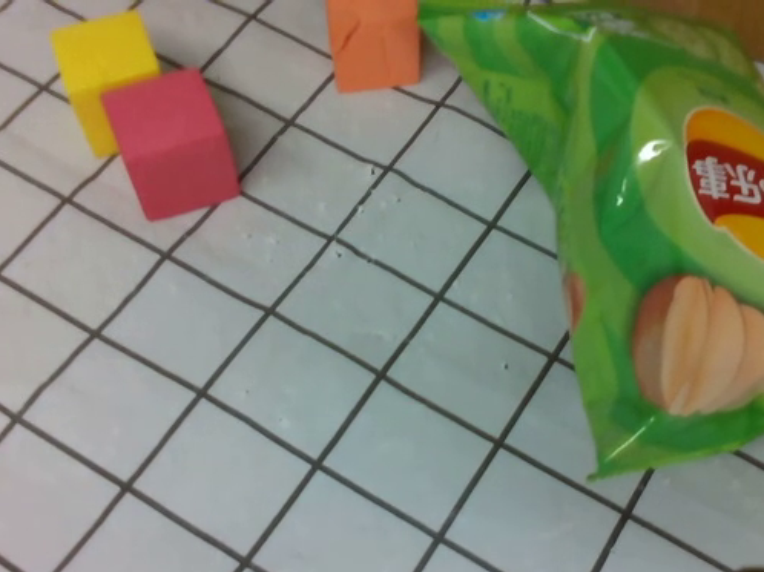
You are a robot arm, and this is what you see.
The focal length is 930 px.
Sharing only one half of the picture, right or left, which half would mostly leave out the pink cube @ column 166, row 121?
right
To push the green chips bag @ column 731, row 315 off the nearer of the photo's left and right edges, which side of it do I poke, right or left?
left
